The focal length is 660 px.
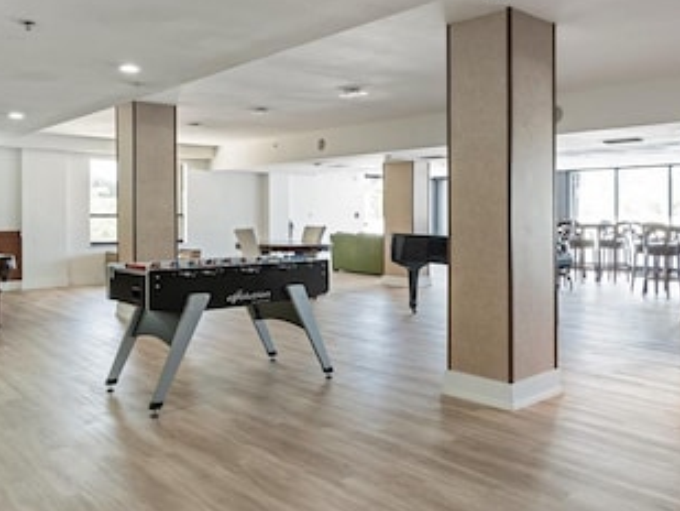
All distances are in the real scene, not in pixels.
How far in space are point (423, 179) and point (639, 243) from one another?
3882 millimetres

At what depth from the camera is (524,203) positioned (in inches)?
166

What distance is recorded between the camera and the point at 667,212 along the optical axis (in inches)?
502

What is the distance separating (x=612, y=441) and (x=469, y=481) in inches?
38.6

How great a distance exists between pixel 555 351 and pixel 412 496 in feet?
6.46

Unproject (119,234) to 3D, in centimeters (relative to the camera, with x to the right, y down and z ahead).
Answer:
(-243, -26, 755)

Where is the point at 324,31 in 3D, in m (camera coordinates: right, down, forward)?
(-0.09, -1.39, 4.02)

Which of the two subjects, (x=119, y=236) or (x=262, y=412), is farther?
(x=119, y=236)

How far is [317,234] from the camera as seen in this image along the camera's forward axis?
40.0ft

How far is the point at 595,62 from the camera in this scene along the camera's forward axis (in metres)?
5.47

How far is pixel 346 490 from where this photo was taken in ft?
10.1

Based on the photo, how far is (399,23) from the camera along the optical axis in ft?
14.6

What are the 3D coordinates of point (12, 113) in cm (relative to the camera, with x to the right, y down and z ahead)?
(-349, -155, 727)

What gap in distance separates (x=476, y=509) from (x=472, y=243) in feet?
6.31

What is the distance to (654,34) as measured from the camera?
14.9 feet

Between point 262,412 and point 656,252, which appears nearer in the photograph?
point 262,412

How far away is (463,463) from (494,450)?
0.25 metres

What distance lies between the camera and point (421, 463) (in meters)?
3.35

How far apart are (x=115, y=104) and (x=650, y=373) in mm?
5687

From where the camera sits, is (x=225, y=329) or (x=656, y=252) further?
(x=656, y=252)

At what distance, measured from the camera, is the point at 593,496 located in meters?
2.91

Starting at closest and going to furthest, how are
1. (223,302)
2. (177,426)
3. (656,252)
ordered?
(177,426), (223,302), (656,252)

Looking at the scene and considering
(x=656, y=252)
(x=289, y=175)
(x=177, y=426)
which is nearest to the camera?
(x=177, y=426)
